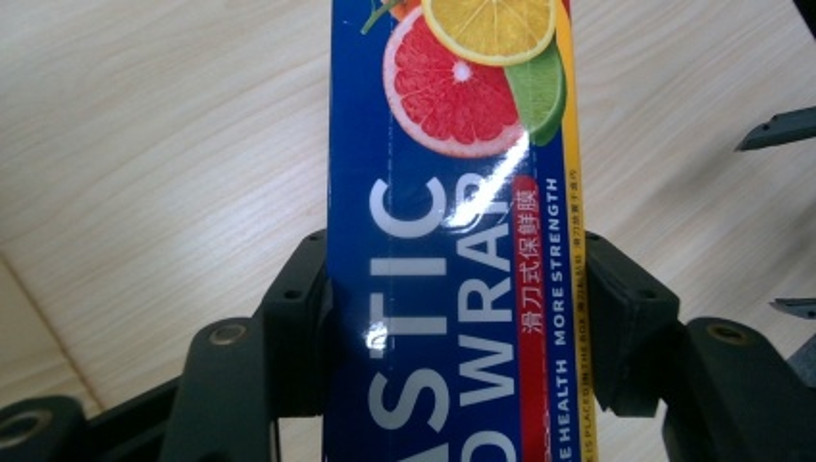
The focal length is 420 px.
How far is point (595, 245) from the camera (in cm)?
9.1
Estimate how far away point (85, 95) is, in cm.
23.0
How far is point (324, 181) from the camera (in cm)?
25.6
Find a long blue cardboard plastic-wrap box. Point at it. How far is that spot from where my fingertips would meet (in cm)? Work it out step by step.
Where the fingertips would meet: pixel (446, 255), depth ≈ 11.2 cm
Long blue cardboard plastic-wrap box: pixel (447, 239), depth ≈ 8.3 cm
Ahead = object depth - fingertip depth = 8.3 - 11.2 = -2.9 cm
Right of the fingertips ≈ -0.2 cm
Down from the fingertips ≈ -0.5 cm
Total distance = √(ahead² + right² + down²) = √((-2.9)² + (-0.2)² + (-0.5)²) = 2.9 cm
